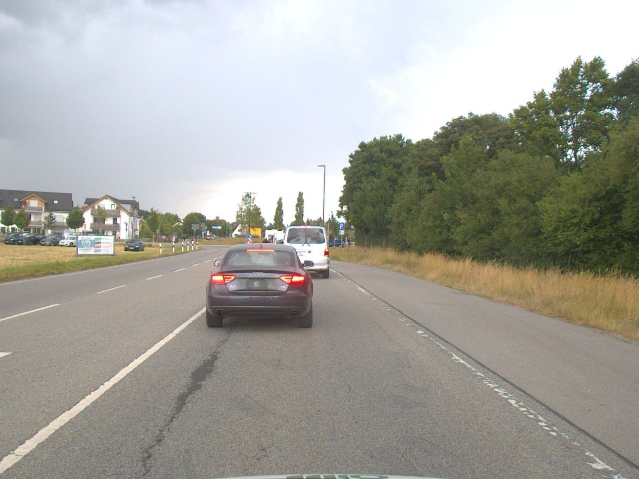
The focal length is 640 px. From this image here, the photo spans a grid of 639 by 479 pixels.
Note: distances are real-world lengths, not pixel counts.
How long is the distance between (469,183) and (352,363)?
32.1 meters

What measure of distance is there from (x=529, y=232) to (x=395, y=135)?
167 feet

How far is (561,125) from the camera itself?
1733 inches

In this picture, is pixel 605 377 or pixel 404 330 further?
pixel 404 330

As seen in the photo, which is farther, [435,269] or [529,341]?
[435,269]

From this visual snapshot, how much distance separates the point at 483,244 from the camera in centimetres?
3439

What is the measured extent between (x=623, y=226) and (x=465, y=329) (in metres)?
15.5

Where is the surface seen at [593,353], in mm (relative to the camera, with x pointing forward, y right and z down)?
(9460, 3971, 1572)

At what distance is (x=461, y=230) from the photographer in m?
36.2

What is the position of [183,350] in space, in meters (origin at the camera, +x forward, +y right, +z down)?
(8.72, -1.85, 1.44)

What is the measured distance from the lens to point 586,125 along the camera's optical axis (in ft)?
133

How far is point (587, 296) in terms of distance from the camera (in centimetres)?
1631

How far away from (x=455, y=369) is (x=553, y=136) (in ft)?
116

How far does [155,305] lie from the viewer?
14.7m

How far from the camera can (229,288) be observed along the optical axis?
1014 cm

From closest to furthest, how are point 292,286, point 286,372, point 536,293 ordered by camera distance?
1. point 286,372
2. point 292,286
3. point 536,293

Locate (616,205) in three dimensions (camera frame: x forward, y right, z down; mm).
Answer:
(25553, 11604, -1261)

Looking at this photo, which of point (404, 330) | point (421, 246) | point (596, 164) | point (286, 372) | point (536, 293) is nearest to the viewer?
point (286, 372)

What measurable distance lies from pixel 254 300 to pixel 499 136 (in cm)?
5230

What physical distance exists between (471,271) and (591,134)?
17.2 meters

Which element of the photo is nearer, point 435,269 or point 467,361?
point 467,361

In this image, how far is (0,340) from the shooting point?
944 cm

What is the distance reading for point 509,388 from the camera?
22.5 ft
